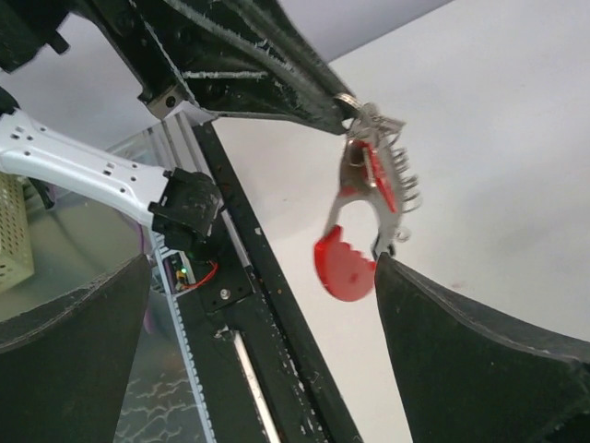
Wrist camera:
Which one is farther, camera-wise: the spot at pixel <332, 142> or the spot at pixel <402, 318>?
the spot at pixel <332, 142>
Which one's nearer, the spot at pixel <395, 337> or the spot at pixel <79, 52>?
the spot at pixel <395, 337>
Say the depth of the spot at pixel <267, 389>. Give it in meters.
approximately 0.471 m
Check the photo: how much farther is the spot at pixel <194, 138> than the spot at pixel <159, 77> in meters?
approximately 0.523 m
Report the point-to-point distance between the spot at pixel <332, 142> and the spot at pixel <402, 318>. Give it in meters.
approximately 0.544 m
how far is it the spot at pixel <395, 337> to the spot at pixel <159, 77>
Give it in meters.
approximately 0.156 m
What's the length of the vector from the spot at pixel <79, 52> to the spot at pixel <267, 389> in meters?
approximately 0.566 m
